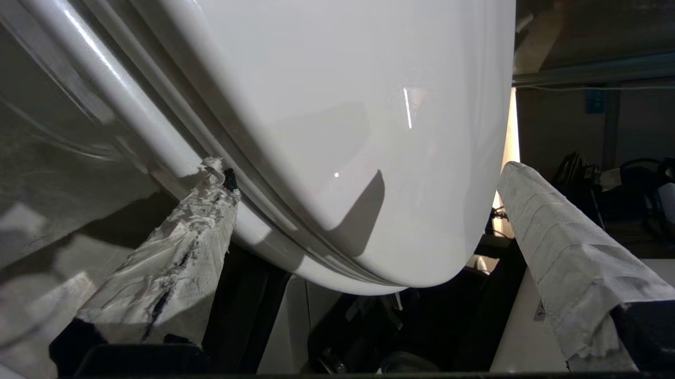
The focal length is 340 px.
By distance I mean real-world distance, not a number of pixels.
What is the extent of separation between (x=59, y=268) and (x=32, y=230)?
0.065 metres

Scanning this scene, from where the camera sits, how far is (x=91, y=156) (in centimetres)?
47.3

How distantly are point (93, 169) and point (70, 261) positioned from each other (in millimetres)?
129

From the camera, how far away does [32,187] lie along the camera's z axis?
0.430m

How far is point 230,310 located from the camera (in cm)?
42.2

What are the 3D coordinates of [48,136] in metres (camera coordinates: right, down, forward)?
(-0.380, -0.077, 0.441)

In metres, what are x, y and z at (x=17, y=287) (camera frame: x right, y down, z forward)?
(-0.369, 0.106, 0.389)

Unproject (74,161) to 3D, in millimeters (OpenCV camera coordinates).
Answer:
(-361, -46, 460)

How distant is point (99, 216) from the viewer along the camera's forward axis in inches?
18.51

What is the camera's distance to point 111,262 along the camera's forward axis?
0.466m

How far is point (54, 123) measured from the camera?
1.432ft

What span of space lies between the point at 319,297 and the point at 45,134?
41.7 cm

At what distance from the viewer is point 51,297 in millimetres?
411

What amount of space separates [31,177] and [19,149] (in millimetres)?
36

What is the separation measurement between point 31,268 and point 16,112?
193 mm

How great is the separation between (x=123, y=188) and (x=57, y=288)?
0.150 meters

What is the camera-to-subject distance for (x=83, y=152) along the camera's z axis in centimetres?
46.7

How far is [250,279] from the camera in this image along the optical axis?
1.379ft
